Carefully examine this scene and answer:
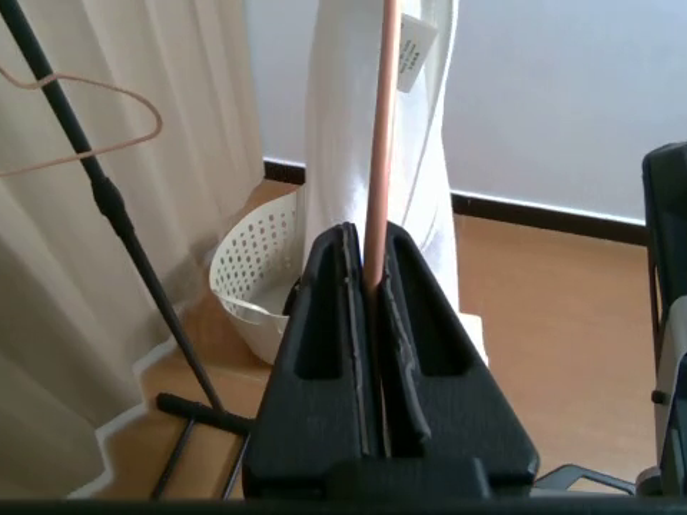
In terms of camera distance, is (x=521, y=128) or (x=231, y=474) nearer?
(x=231, y=474)

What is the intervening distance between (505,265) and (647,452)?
694 millimetres

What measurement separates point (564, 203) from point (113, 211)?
5.190 feet

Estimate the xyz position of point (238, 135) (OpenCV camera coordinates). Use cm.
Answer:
(-36.0, -41.9, 157.8)

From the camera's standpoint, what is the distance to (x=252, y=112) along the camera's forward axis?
1.648 m

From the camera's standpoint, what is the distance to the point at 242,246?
4.449 feet

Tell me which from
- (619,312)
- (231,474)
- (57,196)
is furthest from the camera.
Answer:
(619,312)

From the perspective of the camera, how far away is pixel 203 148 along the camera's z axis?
137.7cm

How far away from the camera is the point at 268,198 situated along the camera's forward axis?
6.039 ft

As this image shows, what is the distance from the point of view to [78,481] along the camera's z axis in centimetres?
109.8

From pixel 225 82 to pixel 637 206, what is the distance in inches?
57.46

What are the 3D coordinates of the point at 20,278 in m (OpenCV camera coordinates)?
(-0.585, 0.037, 0.818)

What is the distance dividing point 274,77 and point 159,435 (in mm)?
1186

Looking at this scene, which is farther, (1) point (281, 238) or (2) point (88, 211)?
(1) point (281, 238)

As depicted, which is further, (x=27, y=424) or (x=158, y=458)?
(x=158, y=458)

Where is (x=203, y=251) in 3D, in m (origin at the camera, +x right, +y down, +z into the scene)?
(-0.463, -0.023, 1.529)

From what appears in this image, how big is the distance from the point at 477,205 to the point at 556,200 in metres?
0.278

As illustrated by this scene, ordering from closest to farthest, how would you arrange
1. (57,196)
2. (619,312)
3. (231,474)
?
(57,196) → (231,474) → (619,312)

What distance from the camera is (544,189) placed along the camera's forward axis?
1.713 metres

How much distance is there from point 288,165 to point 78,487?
1.272 metres

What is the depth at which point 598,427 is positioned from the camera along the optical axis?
4.247 ft

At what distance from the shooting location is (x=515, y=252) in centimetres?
172.2

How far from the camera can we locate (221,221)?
1.606 metres
